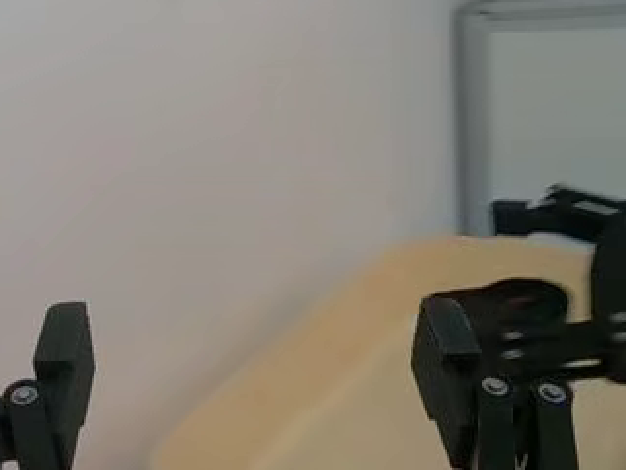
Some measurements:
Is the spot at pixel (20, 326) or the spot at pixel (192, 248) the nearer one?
The spot at pixel (20, 326)
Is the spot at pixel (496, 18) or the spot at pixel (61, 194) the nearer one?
The spot at pixel (61, 194)
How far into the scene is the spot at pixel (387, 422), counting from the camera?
55.2 cm
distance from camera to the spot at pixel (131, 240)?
49.8 cm
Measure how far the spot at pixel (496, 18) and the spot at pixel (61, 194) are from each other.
53.5 cm
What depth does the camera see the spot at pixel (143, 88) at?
49.2 cm
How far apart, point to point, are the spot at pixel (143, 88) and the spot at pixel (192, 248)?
12.0 cm
